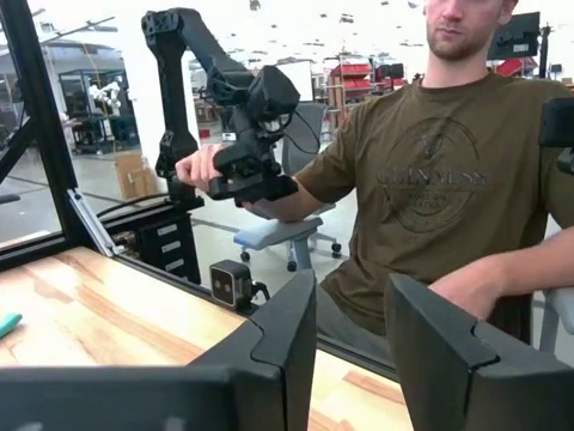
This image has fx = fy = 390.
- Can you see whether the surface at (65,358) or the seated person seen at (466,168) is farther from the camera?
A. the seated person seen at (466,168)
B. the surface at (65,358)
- A
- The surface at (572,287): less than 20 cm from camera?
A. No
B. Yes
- A
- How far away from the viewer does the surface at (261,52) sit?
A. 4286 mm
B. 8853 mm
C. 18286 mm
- A
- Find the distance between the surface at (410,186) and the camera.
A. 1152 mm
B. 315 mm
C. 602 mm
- C
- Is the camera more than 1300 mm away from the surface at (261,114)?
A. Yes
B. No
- B
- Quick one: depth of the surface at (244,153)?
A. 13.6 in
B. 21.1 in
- B
